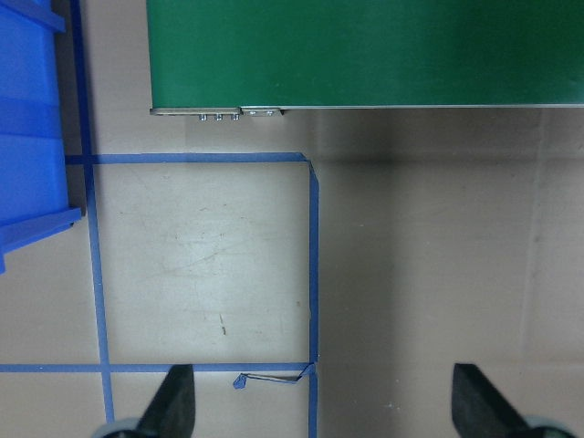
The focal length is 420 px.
Depth-wise, the spot at pixel [248, 276] or the spot at pixel [362, 15]: which comes first?
The spot at pixel [362, 15]
How far off is the spot at pixel [551, 271] from whoever took this picture? Roughly is fine.
0.47 m
For the log: distance between the spot at pixel [362, 15] and the spot at pixel [404, 422]? Roughly is fine.
0.44 m
Compute the depth of the spot at pixel [90, 397] in camera coordinates. Roughly is fine.
0.50 m
